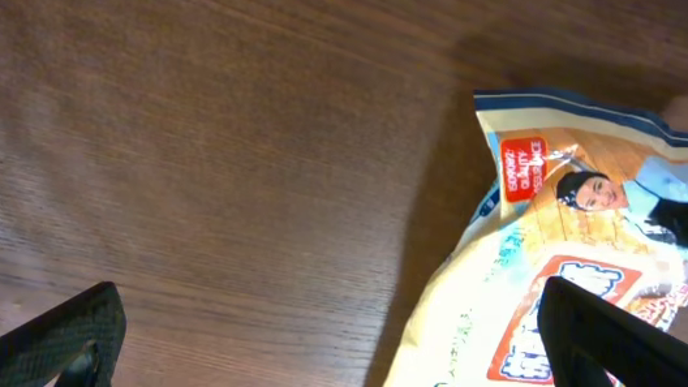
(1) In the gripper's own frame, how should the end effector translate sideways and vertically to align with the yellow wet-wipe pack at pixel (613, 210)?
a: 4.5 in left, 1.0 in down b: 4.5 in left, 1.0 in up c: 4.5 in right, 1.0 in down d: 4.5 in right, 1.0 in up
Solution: c
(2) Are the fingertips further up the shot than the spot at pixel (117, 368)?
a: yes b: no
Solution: a
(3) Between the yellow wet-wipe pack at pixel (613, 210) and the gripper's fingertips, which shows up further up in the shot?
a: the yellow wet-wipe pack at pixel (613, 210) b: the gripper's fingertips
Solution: a
